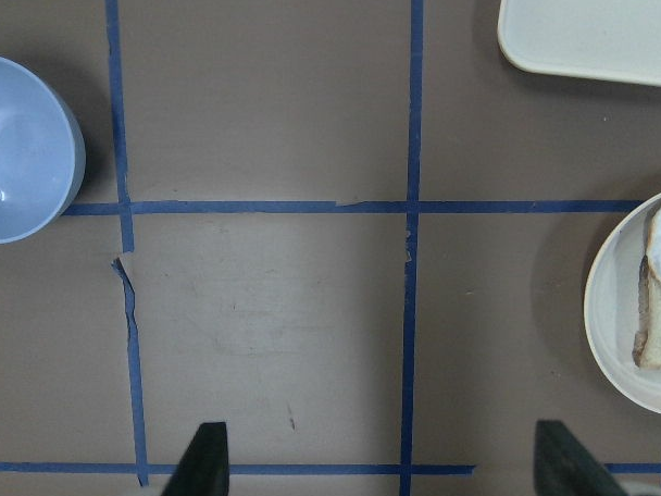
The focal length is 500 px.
In this picture, how far from the camera is point 572,94 (millimeters)? Tell me briefly. -> Maybe 405 mm.
How far does point 304,439 lie from the point of view of this shot (millimeters)? Tell me briefly. -> Roughly 454 mm.
So how far away from us is point 498,147 in this picture (millimeters)? Tell me briefly. -> Approximately 412 mm.
How far into the scene is point 626,56, counting from the camera (millimeters)? Tell me briefly. -> Approximately 397 mm.
Can you see whether point 595,9 or point 414,458 is farther from the camera? Tell me briefly. -> point 414,458
Please report the distance between the lens and point 238,312. Use millimeters. Tell me briefly. -> The camera is 438 mm from point 238,312.
Roughly how far is point 626,56 from point 572,94 in the actual scene (millimeters)? Tell me briefly. -> My estimate is 50 mm.
